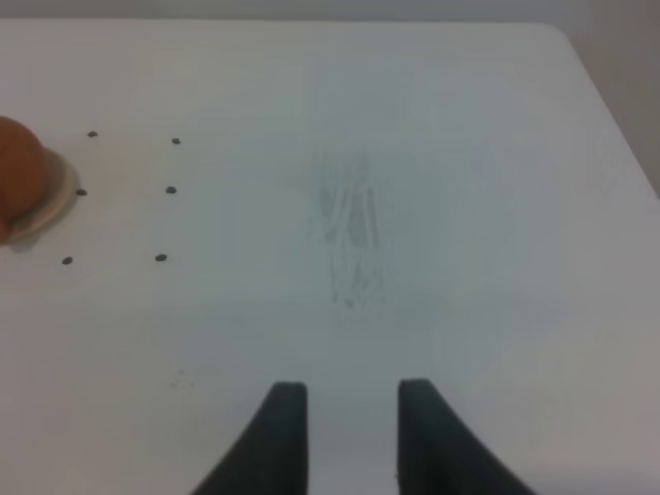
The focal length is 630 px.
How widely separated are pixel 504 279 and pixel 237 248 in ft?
0.666

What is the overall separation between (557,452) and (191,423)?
30.7cm

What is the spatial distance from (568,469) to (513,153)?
0.495m

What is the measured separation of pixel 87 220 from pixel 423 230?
0.259 meters

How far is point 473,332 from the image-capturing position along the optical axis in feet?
1.448

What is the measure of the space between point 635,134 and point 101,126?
0.629m

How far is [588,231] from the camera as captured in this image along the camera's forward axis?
51.4 centimetres

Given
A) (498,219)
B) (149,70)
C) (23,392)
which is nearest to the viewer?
(23,392)

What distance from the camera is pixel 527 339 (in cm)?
44.1

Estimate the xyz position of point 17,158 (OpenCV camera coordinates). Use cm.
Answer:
(-22.7, -6.6, 45.8)

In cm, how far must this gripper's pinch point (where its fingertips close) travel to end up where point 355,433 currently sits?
28.0

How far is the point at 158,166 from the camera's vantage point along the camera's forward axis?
0.526 m

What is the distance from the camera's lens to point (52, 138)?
542 mm

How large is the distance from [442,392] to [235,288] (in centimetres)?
16.1

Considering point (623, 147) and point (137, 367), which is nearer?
point (137, 367)

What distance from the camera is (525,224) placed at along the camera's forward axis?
0.514 m

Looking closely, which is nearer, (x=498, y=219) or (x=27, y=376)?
(x=27, y=376)

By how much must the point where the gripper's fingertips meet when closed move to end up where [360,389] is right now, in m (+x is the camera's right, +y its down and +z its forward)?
(0.016, 0.061, 0.287)

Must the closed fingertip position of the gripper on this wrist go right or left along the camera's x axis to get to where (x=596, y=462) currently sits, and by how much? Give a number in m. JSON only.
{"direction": "right", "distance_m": 0.039}

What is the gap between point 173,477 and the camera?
1.192ft

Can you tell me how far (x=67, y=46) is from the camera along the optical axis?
2.082 feet

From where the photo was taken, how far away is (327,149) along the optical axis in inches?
21.98

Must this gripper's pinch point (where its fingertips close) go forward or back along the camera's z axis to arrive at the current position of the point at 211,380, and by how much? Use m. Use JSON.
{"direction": "forward", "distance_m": 0.285}

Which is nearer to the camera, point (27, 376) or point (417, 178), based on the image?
point (27, 376)

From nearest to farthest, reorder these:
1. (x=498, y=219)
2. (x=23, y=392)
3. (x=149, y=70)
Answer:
(x=23, y=392), (x=498, y=219), (x=149, y=70)

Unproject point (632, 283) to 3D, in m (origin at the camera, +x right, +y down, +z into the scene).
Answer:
(0.227, 0.025, 0.481)

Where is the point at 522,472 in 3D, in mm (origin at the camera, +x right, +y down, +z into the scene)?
(114, 134, 379)
